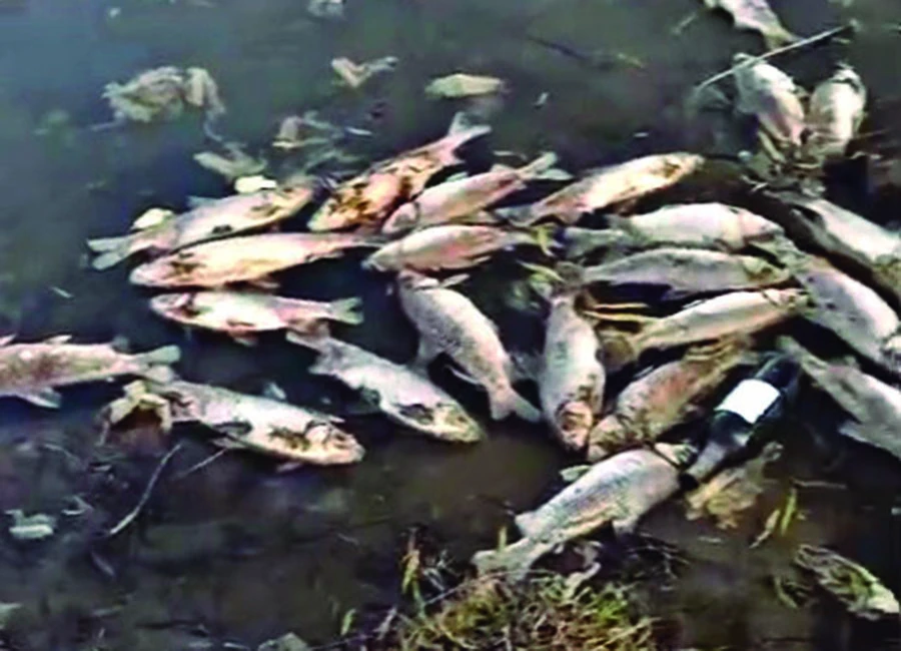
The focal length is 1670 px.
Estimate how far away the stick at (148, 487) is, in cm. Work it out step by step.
Edges: (182, 442), (110, 537)
Real size ≈ 27.2 cm
Size in pixels = √((182 − 110)² + (537 − 442)²) = 119 px
Depth = focal length × real size ÷ size in pixels = 1670 × 27.2 ÷ 119 = 381.7 cm
